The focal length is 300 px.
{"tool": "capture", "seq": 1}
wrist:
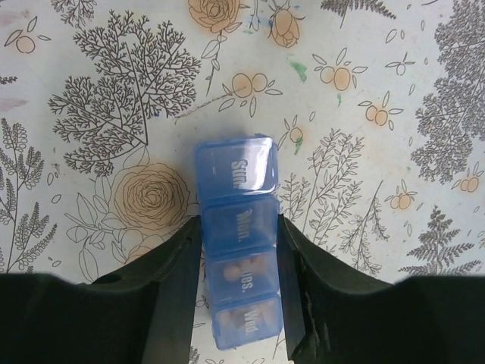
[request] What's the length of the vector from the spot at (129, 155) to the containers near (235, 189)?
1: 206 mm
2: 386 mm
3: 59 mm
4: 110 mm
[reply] 3
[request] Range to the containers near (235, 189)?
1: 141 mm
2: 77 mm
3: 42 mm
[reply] 1
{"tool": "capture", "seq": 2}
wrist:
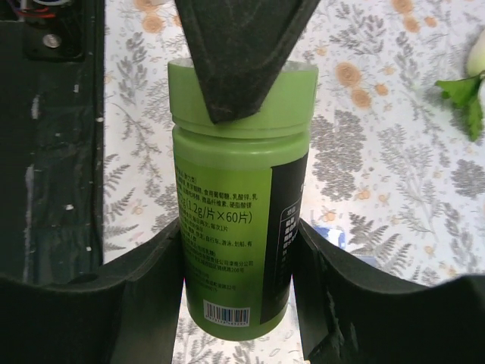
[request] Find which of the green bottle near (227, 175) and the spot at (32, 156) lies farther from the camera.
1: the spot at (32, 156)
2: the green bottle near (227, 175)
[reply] 1
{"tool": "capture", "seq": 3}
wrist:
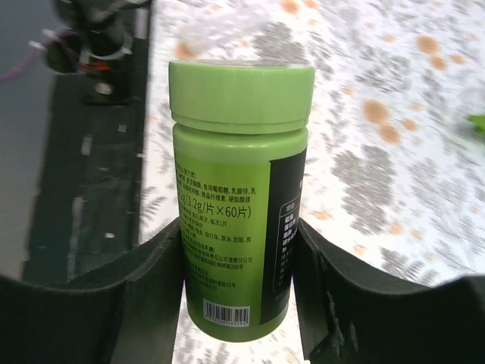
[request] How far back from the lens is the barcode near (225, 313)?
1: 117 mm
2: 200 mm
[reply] 1
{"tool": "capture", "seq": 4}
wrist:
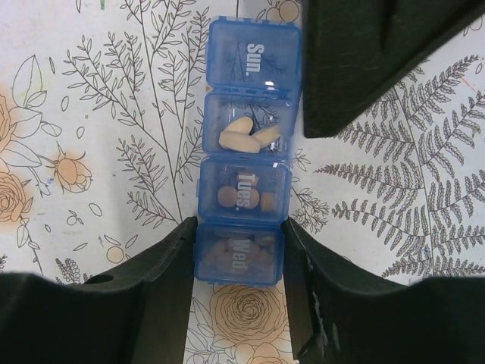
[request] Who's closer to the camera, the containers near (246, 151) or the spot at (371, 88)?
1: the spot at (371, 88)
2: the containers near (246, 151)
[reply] 1
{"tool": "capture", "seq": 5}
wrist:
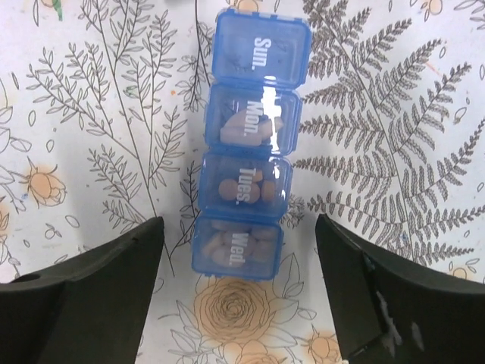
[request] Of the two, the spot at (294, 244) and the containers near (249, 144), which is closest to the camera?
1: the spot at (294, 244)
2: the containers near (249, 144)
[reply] 2
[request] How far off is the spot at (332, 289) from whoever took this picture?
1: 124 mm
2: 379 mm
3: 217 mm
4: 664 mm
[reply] 1
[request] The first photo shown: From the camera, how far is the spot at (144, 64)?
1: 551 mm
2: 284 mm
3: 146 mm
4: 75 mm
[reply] 3
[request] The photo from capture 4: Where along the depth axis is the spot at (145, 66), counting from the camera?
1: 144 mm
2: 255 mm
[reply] 1
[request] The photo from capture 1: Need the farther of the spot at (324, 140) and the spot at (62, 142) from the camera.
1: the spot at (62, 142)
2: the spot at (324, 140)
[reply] 2
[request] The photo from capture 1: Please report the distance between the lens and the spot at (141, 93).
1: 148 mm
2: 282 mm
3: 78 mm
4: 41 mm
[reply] 1
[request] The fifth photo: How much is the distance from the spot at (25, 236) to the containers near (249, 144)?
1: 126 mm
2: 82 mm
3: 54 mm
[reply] 1
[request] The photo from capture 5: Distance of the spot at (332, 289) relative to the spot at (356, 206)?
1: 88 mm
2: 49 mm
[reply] 2
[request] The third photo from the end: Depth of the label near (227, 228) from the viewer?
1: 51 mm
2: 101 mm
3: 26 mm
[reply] 2
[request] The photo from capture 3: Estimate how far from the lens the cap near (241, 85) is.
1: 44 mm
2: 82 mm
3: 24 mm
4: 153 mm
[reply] 2
